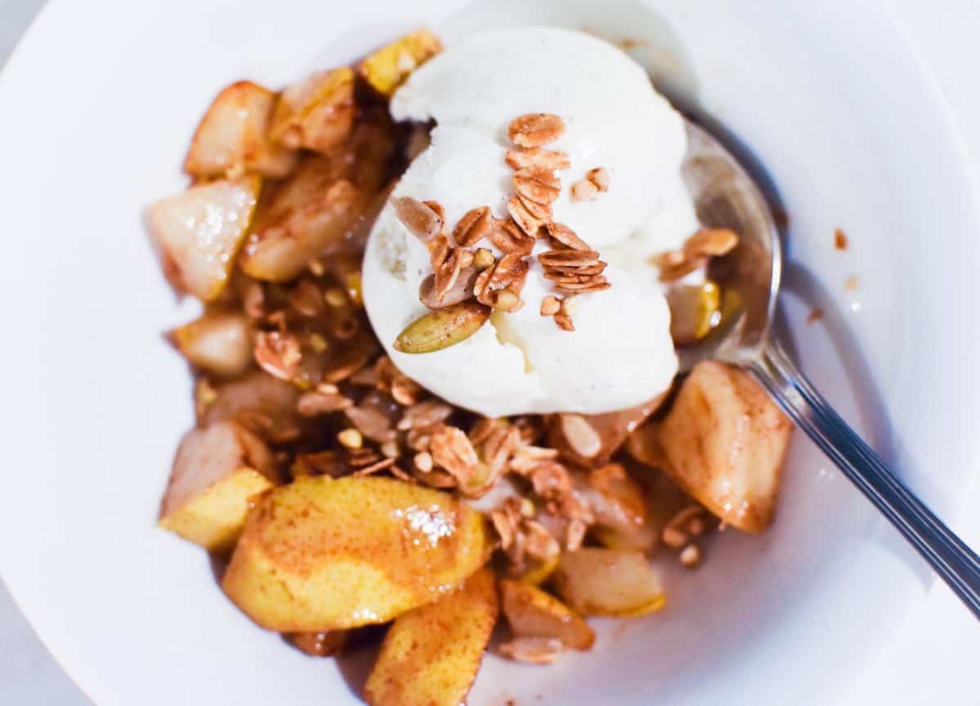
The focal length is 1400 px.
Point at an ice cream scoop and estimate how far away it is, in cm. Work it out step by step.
Pixel: (605, 221)
Opposite edges: (537, 26), (546, 412)
Size in pixels = sqrt((546 - 537)^2 + (412 - 26)^2) = 386 px
Real size ≈ 6.3 cm
Depth = focal length * real size / size in pixels = 1400 * 6.3 / 386 = 22.8 cm
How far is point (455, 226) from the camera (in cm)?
21.8
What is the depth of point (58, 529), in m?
0.220
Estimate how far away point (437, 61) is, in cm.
23.6
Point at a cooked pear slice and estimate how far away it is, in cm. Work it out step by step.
Pixel: (351, 552)
Opposite edges: (225, 573), (482, 531)
Size in pixels = sqrt((482 - 225)^2 + (573 - 531)^2) = 260 px
Real size ≈ 4.3 cm
Depth = focal length * real size / size in pixels = 1400 * 4.3 / 260 = 23.2 cm
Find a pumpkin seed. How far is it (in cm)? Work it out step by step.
Pixel: (442, 327)
Opposite edges: (395, 346), (489, 309)
Size in pixels = sqrt((489 - 395)^2 + (346 - 309)^2) = 101 px
Real size ≈ 1.6 cm
Depth = focal length * real size / size in pixels = 1400 * 1.6 / 101 = 22.2 cm
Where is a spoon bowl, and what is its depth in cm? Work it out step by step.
Pixel: (744, 262)
Opposite edges: (703, 128), (746, 364)
Size in pixels = sqrt((746 - 703)^2 + (364 - 128)^2) = 240 px
Real size ≈ 4.2 cm
Depth = focal length * real size / size in pixels = 1400 * 4.2 / 240 = 24.5 cm
